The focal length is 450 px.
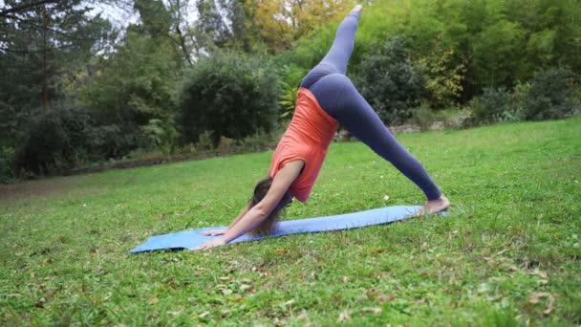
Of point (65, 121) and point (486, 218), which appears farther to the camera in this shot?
point (65, 121)

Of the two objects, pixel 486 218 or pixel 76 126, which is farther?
pixel 76 126

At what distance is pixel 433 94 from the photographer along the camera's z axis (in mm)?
15867

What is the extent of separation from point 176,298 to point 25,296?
3.43ft

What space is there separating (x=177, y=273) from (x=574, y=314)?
2197mm

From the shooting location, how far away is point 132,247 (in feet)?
13.5

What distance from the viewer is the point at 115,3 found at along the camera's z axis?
1182 cm

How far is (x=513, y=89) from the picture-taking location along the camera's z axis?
14438mm

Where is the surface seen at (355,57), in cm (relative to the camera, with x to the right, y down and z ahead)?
(250, -410, 1759)

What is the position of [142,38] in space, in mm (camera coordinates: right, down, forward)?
(-6633, -5603, 20375)

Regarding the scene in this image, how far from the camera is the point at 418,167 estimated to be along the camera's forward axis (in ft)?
13.0

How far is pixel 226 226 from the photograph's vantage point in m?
4.70

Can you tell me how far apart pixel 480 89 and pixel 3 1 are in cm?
1507

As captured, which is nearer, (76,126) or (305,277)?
(305,277)

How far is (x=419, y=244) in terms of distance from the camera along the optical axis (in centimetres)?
297

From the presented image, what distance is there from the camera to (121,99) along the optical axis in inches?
744

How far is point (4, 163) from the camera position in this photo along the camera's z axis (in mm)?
15789

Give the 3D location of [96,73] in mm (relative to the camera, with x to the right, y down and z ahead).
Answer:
(-11141, -5199, 26109)

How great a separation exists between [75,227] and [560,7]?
15.2 metres

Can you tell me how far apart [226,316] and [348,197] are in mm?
3459

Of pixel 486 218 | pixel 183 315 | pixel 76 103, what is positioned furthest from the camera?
pixel 76 103

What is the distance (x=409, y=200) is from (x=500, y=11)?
1262 cm

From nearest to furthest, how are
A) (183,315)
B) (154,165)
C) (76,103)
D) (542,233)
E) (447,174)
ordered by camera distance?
(183,315)
(542,233)
(447,174)
(154,165)
(76,103)
